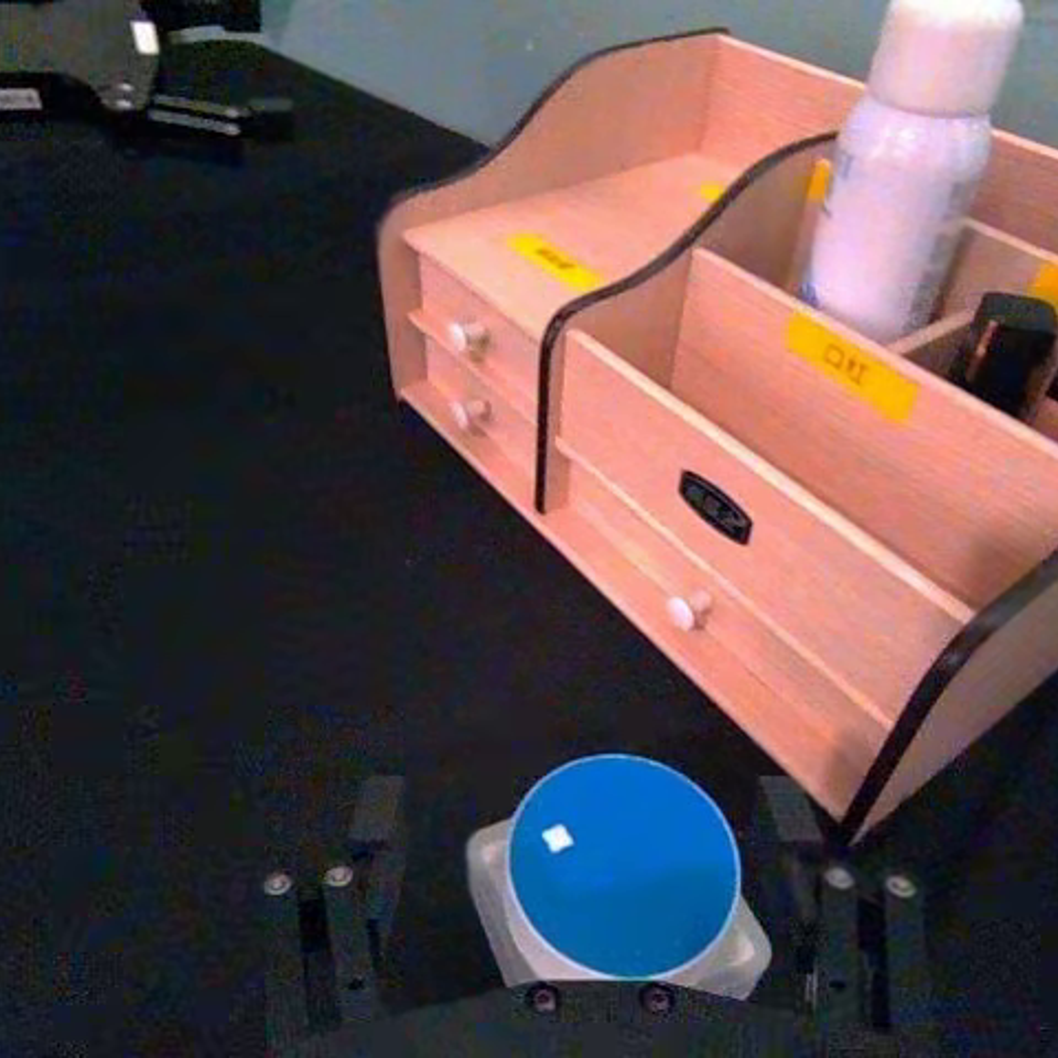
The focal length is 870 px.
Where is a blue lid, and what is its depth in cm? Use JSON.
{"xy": [622, 854], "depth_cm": 19.9}
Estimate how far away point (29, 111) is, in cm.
36.4
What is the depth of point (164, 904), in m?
0.243
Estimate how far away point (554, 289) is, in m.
0.330
